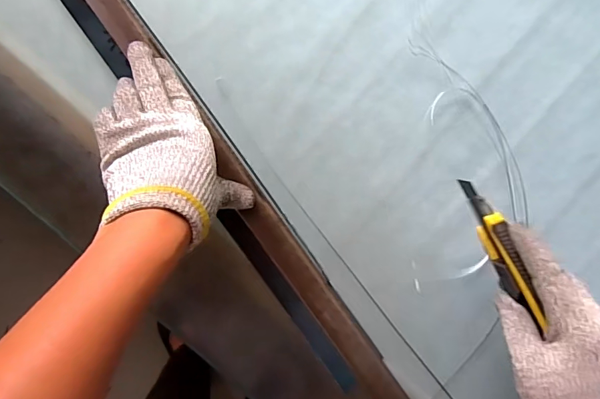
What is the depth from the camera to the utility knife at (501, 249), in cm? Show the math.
Edge pixels: (477, 192), (539, 334)
Real size parallel to the image plane ≈ 12.3 cm
Size in pixels = √((539 - 477)² + (334 - 192)²) = 155 px
Focal length ≈ 450 px
Depth = focal length × real size / size in pixels = 450 × 12.3 / 155 = 35.7 cm
